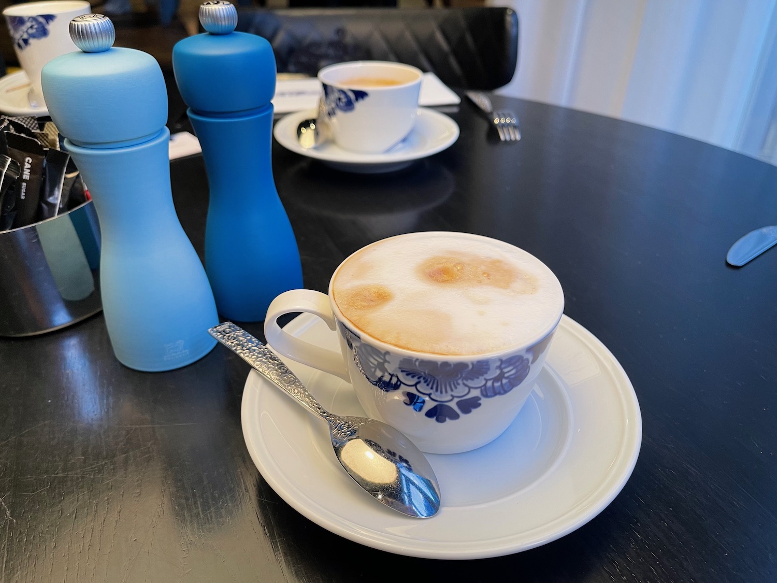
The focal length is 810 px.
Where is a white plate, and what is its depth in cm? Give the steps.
Location: (478, 482)
Edges: (257, 466), (636, 451)
Span in the image = √((636 - 257)² + (466 - 451)²) = 379 px
Physical span ≈ 15.6 cm
Depth = focal length · physical span / span in the image = 810 · 15.6 / 379 = 33.3 cm
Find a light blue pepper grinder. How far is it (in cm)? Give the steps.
Location: (131, 197)
Edges: (88, 14), (172, 368)
Span in the image = √((172 - 88)² + (368 - 14)²) = 364 px
Physical span ≈ 16.2 cm
Depth = focal length · physical span / span in the image = 810 · 16.2 / 364 = 36.0 cm
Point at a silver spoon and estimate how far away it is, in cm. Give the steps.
Location: (351, 437)
Edges: (219, 325), (438, 508)
Span in the image = √((438 - 219)² + (508 - 325)²) = 285 px
Physical span ≈ 11.8 cm
Depth = focal length · physical span / span in the image = 810 · 11.8 / 285 = 33.5 cm
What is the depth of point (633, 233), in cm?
52.6
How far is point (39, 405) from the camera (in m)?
0.383
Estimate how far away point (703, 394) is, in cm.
38.4
